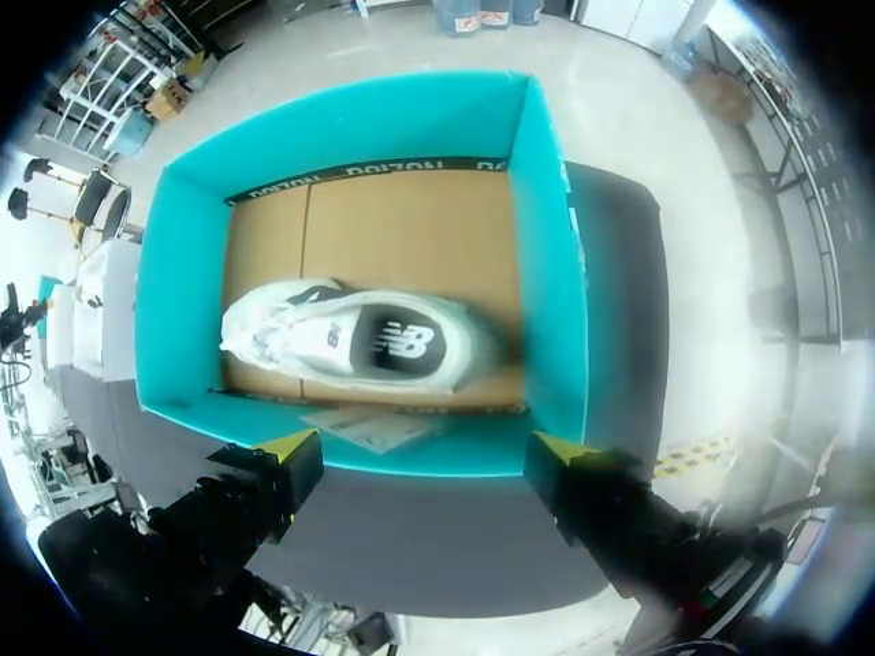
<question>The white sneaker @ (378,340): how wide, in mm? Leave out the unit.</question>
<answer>79</answer>
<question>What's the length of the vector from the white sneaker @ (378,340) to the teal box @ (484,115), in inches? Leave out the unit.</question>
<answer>9</answer>
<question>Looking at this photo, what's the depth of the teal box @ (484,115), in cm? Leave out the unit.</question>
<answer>20</answer>
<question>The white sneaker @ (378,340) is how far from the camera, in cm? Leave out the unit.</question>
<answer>25</answer>
